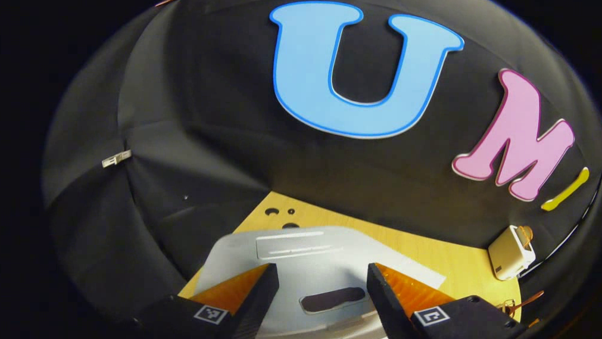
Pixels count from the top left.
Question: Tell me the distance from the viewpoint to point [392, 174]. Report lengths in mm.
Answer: That's 394 millimetres.

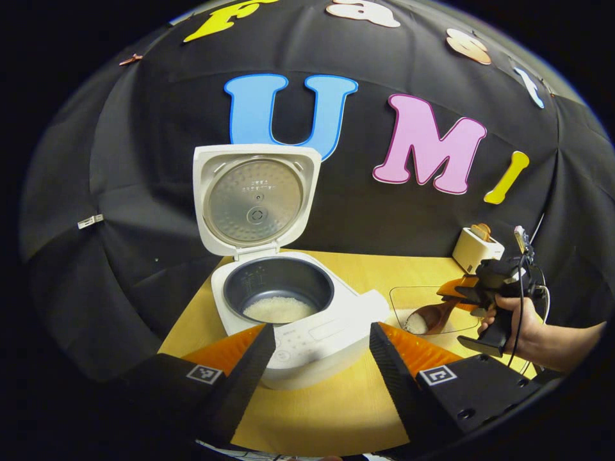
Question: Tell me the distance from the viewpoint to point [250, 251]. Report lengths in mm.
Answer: That's 431 millimetres.

